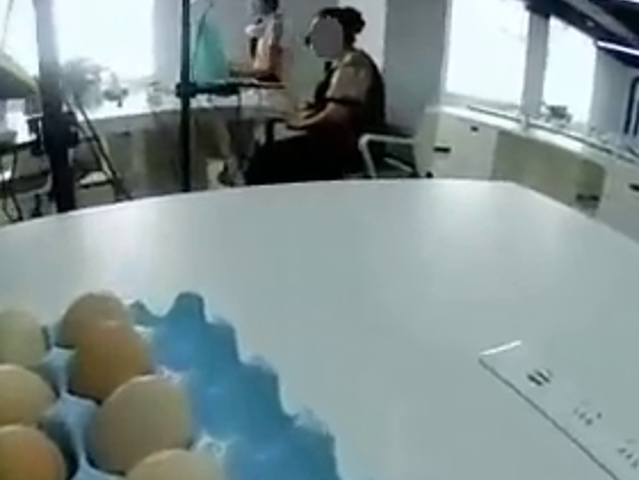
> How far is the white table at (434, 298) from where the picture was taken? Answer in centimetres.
38.7 cm
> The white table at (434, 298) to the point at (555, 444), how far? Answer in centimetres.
17.3 cm
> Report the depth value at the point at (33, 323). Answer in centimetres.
22.3 cm
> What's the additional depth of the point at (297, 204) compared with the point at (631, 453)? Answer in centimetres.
37.5 cm
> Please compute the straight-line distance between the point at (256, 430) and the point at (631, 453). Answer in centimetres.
22.6 cm
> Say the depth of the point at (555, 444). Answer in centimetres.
23.0 cm
